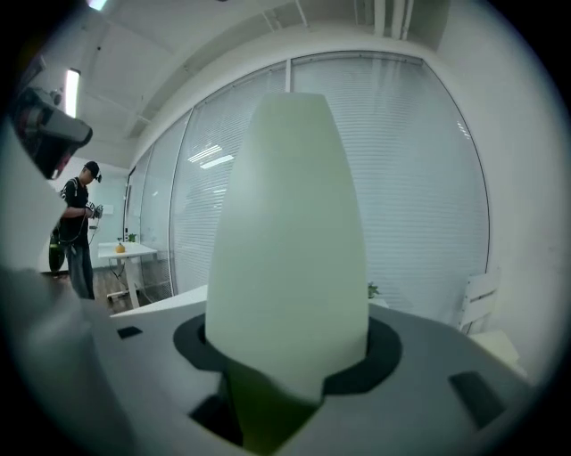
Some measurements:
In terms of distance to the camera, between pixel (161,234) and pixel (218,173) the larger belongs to pixel (161,234).
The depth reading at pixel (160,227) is 108.0 cm.
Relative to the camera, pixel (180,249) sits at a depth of 91.2 cm.
